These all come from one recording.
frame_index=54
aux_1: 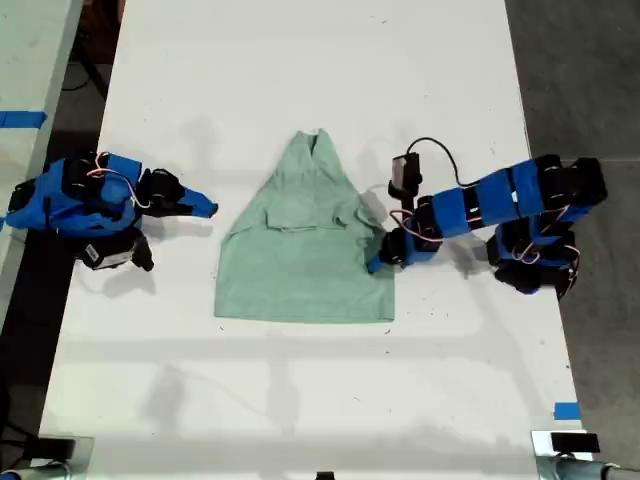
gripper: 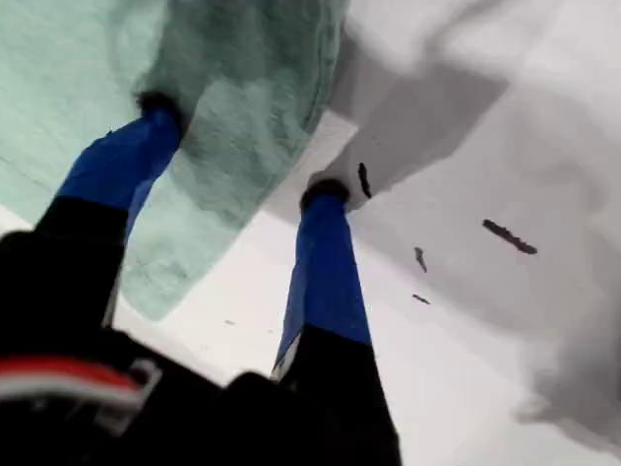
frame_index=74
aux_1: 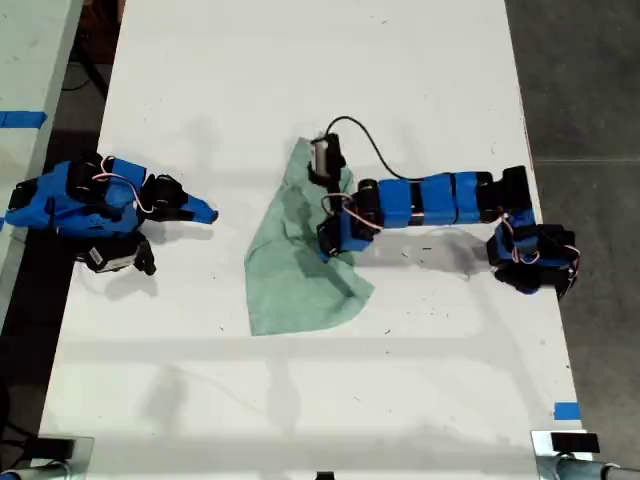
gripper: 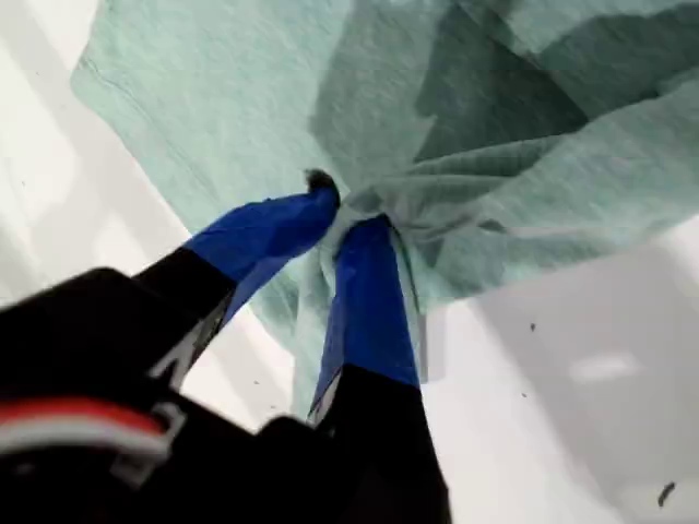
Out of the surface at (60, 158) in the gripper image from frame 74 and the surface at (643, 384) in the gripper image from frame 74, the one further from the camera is the surface at (60, 158) in the gripper image from frame 74.
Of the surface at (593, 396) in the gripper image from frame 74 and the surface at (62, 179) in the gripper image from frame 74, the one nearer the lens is the surface at (593, 396) in the gripper image from frame 74.
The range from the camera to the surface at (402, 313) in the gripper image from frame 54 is 173 millimeters.
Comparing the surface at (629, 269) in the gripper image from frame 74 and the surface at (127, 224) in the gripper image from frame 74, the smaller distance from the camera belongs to the surface at (629, 269) in the gripper image from frame 74.
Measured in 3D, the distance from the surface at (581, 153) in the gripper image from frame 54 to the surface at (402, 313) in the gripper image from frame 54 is 82 millimeters.
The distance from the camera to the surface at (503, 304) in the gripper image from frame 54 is 150 millimeters.
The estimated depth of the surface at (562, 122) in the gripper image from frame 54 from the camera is 109 millimeters.
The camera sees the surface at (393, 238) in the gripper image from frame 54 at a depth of 148 millimeters.
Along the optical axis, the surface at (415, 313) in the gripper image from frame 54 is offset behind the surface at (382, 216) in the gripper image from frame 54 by 27 millimeters.
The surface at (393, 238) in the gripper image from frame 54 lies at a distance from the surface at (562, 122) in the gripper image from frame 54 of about 56 millimeters.
